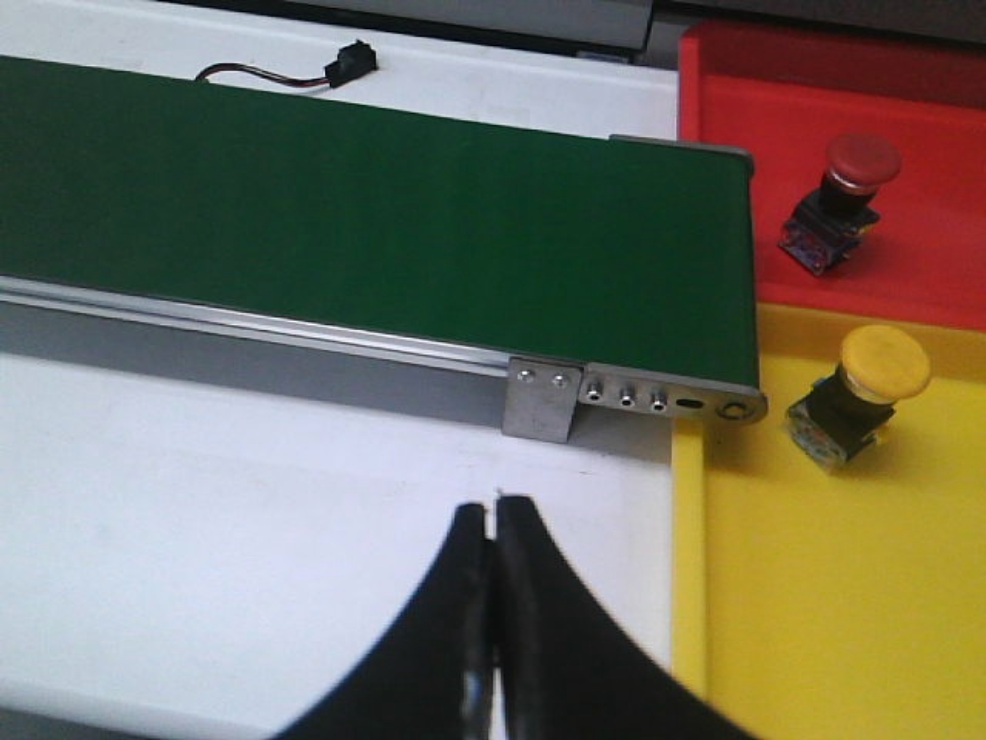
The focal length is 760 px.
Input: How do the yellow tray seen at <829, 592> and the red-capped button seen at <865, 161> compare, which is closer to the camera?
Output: The yellow tray, it seems.
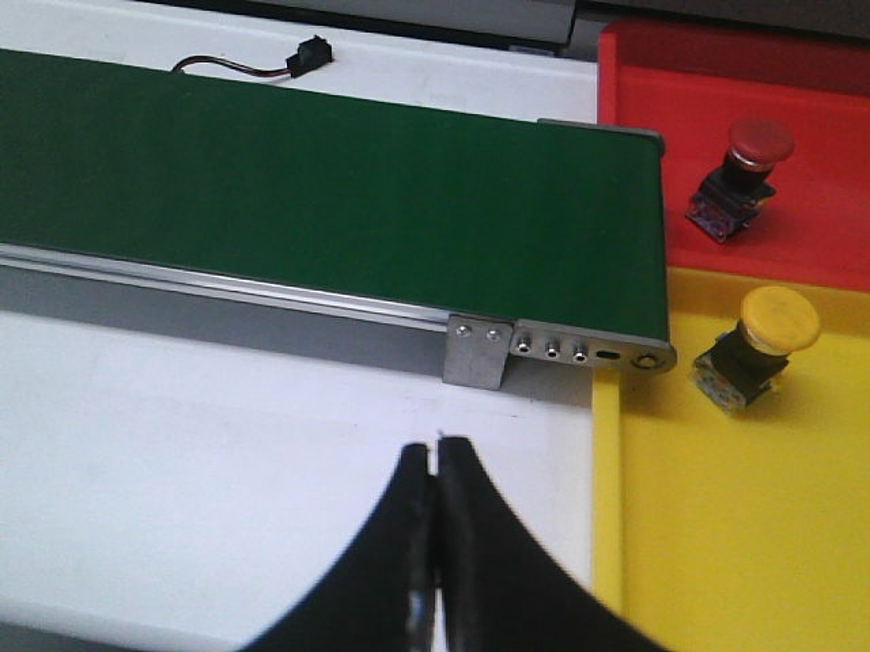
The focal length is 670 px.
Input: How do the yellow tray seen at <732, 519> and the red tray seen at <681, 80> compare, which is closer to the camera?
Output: The yellow tray, it seems.
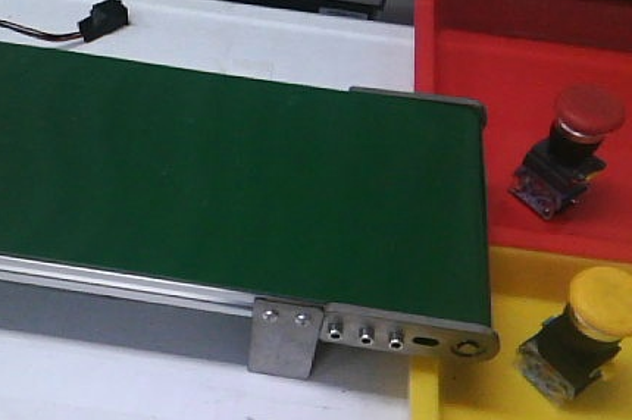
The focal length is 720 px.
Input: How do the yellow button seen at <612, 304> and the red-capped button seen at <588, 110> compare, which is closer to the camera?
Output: The yellow button, it seems.
